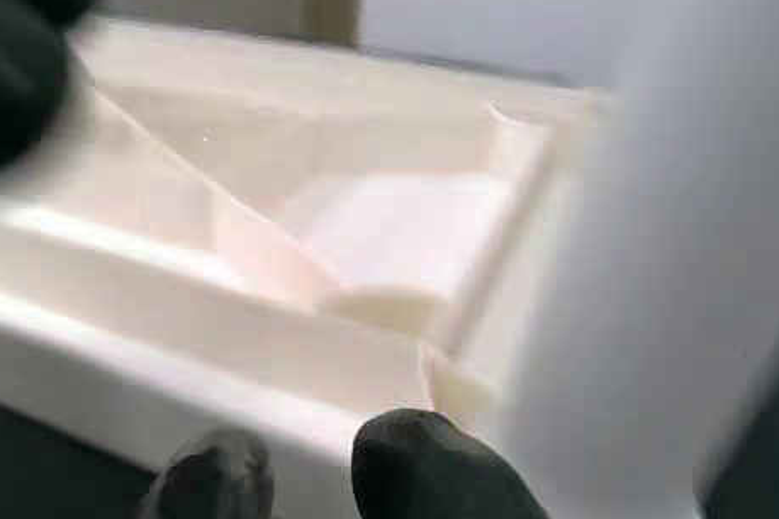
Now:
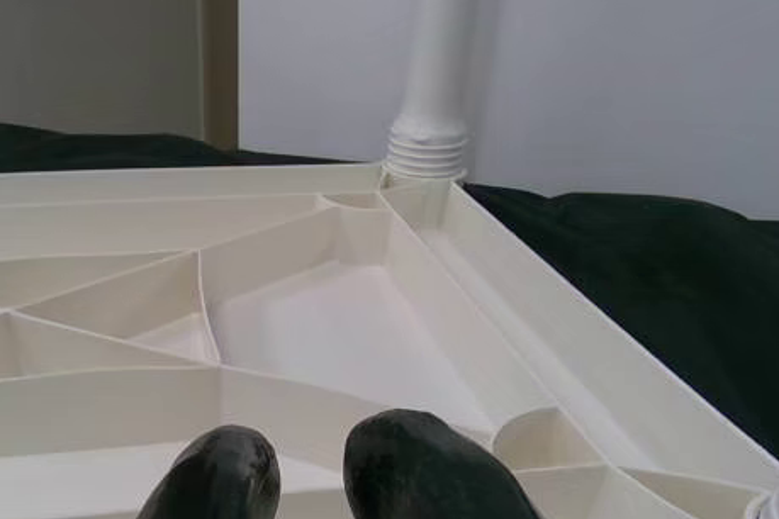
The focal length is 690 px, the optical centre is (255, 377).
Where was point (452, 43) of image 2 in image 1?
out of view
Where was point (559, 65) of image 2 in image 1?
out of view
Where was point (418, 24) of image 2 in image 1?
out of view
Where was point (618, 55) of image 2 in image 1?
out of view
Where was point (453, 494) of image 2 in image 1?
on the gripper
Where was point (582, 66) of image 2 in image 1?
out of view
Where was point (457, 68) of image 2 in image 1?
out of view
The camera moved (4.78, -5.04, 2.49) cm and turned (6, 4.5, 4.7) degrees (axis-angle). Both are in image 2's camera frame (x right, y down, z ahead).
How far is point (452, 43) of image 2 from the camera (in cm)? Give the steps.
Same point in image 1: out of view, so can't triangulate
Estimated depth ≈ 37.4 cm
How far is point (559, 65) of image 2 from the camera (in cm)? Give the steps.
Same point in image 1: out of view, so can't triangulate
Estimated depth ≈ 44.6 cm
